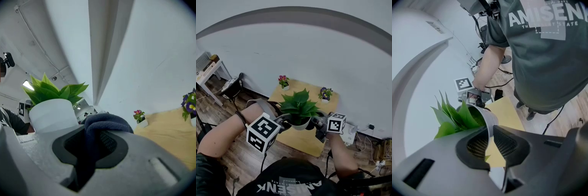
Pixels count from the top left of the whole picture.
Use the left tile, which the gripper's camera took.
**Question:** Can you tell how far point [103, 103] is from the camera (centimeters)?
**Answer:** 177.6 cm, roughly.

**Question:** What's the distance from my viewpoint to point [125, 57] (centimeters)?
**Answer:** Approximately 36.9 cm.

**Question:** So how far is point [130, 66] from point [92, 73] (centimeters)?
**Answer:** Roughly 42.7 cm in a straight line.

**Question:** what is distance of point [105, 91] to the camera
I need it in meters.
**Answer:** Around 1.105 m.

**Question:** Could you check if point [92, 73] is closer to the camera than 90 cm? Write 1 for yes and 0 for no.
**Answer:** 1

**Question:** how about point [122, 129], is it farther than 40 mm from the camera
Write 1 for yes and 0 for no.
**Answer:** 1

